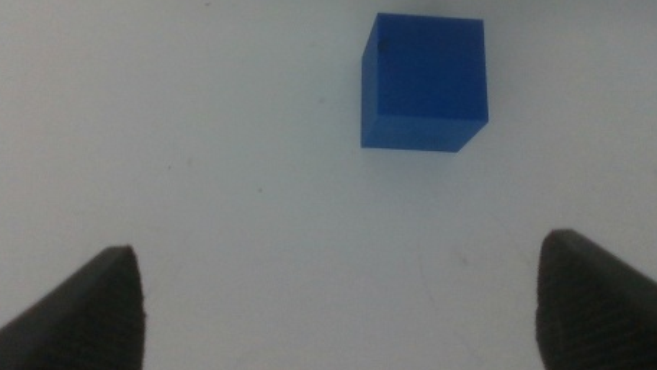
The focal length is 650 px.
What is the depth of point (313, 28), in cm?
35.5
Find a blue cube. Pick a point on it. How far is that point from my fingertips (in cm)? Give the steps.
Where the fingertips would meet: pixel (345, 289), depth ≈ 11.9 cm
Blue cube: pixel (425, 77), depth ≈ 29.5 cm
Ahead = object depth - fingertip depth = 29.5 - 11.9 = 17.6 cm
Right of the fingertips ≈ 4.2 cm
Down from the fingertips ≈ -5.0 cm
Distance = √(ahead² + right² + down²) = √(17.6² + 4.2² + (-5.0)²) = 18.8 cm
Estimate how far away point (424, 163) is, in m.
0.336
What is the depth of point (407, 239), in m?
0.322
